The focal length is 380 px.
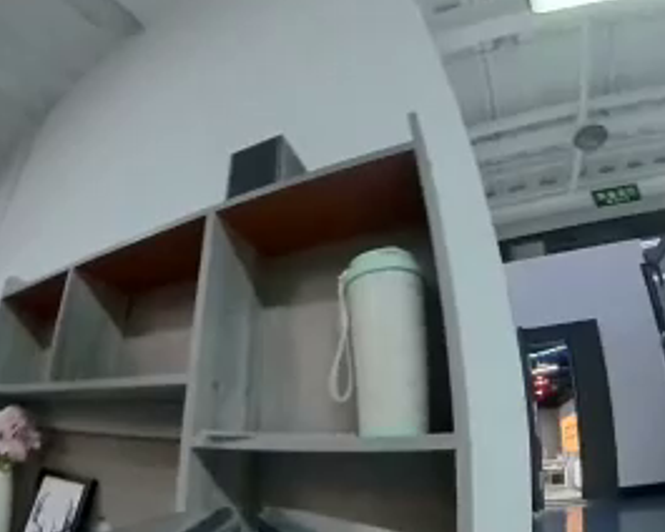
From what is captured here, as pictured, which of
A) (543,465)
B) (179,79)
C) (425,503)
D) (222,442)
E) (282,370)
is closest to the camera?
(222,442)

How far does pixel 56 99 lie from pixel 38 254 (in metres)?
1.563

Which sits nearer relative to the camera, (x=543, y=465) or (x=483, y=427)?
(x=483, y=427)

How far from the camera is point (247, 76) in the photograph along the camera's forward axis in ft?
2.768

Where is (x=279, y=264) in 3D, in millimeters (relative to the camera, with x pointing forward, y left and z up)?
(541, 74, 3)

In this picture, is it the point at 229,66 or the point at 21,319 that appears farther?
the point at 229,66

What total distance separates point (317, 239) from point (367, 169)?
14.1 centimetres

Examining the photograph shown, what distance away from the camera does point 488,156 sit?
244.1cm

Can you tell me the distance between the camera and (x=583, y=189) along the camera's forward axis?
273.9cm

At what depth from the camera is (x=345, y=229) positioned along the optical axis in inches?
19.60

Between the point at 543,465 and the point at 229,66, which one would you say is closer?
the point at 229,66

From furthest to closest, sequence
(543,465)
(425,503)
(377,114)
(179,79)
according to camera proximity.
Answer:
(543,465)
(179,79)
(377,114)
(425,503)

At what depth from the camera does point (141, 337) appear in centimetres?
59.4

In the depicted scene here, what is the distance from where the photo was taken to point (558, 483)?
109.41 inches

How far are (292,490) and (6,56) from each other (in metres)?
2.626

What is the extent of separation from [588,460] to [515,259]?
183.0cm

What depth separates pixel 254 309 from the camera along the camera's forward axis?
0.494 m

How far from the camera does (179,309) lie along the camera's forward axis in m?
0.586

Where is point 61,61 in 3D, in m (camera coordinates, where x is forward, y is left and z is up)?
(1.729, 1.466, 1.251)

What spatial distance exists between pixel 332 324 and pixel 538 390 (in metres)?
3.464

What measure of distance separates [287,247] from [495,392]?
318mm

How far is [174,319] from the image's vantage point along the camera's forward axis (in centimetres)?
58.1

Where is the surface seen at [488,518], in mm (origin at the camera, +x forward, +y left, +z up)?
(315, -161, -233)
